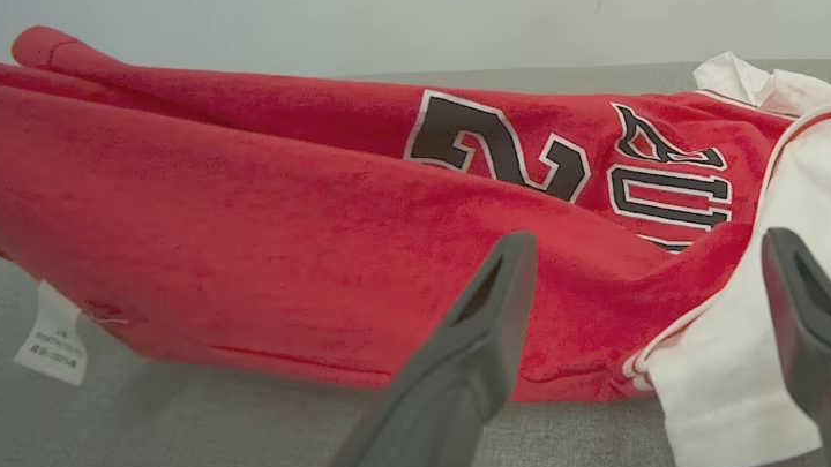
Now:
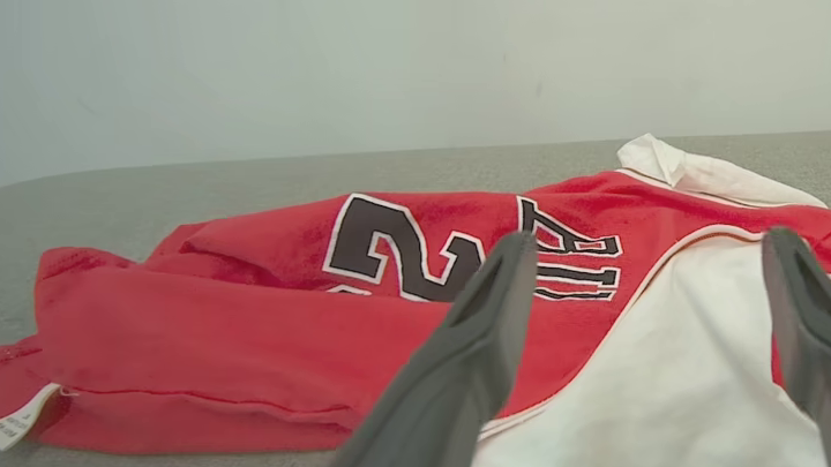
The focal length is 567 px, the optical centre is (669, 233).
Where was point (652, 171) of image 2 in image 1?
[734, 92]
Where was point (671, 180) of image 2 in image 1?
[756, 101]
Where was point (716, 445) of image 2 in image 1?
out of view
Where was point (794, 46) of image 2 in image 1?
out of view
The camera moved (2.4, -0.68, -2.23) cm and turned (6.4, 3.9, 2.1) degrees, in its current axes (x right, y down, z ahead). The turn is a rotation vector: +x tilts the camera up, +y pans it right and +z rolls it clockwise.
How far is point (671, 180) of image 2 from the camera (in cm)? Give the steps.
In image 1: (756, 101)
Lens distortion: small
Without the rotation = (756, 101) rotated by (-6.4, -3.9, -2.1) degrees = (712, 165)
Disparity in x = 712 - 671 = 41 px
Pixels from centre = 712 - 669 = 43 px
Depth = (focal length × move right - pixels from centre × move ahead) / disparity = (567 × 2.4 - 43 × (-2.23)) / 41 = (1360.8 - (-95.89)) / 41 = 1456.69 / 41 = 35.5 cm
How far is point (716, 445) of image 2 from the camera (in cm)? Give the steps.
In image 1: out of view, so can't triangulate
Depth by eye ≈ 20.0 cm
